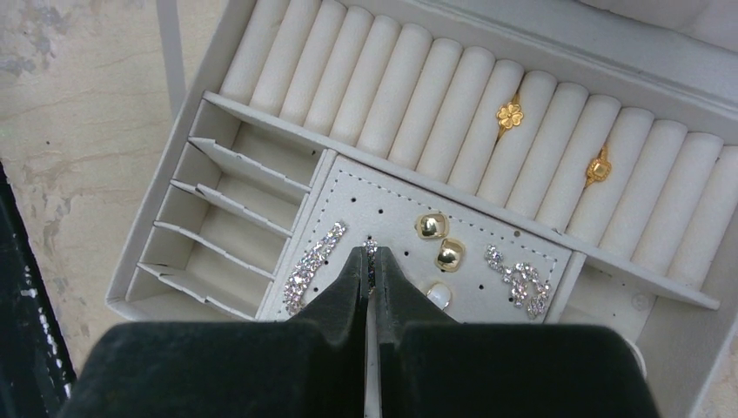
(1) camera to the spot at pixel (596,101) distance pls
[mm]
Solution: approximately 151 mm
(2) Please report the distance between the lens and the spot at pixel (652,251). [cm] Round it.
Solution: approximately 15 cm
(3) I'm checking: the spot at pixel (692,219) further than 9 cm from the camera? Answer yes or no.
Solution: yes
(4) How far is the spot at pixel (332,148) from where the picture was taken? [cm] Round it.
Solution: approximately 16 cm
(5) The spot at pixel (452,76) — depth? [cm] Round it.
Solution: approximately 16 cm
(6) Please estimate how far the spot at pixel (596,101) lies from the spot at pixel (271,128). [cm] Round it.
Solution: approximately 14 cm
